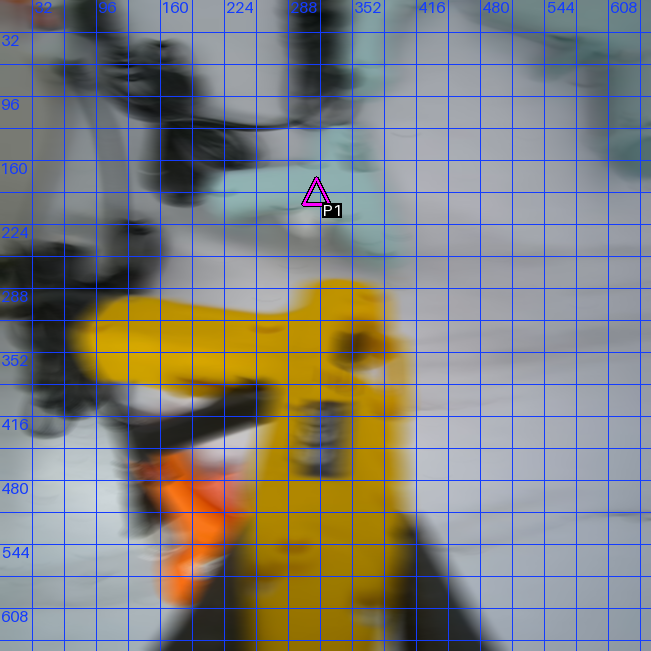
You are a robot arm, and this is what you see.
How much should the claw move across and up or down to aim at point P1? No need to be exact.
It needs 1cm left and 6cm up.
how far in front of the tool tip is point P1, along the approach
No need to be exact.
Looks like 18cm.
